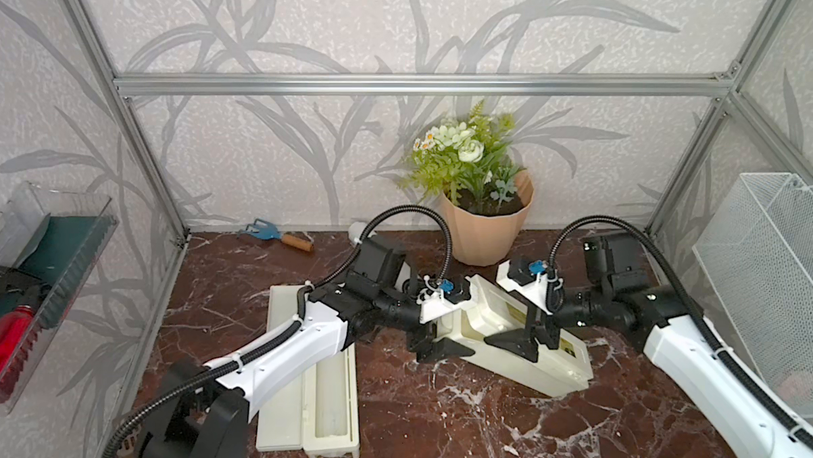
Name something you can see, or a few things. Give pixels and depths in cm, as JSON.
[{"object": "blue garden trowel", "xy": [258, 229], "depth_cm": 124.4}]
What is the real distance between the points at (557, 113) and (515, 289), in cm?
54.1
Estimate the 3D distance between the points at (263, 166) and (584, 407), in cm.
84.6
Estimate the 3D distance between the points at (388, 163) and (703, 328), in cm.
75.2
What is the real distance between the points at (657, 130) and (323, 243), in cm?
78.5
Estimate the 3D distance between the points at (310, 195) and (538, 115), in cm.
54.7
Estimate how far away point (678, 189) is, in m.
1.140
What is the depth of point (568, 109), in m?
1.030
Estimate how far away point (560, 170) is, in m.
1.152
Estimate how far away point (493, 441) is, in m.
0.896
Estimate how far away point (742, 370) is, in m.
0.496
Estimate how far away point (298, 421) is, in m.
0.840
